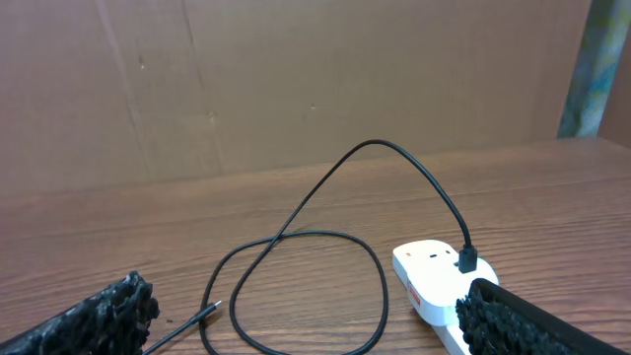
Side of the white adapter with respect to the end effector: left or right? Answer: right
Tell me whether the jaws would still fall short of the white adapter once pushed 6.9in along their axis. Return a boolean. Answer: false
